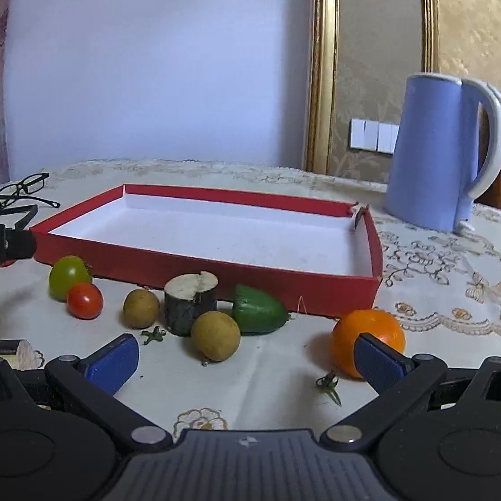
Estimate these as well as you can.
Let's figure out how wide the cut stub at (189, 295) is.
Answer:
1.3 inches
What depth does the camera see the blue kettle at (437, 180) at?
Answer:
16.0 inches
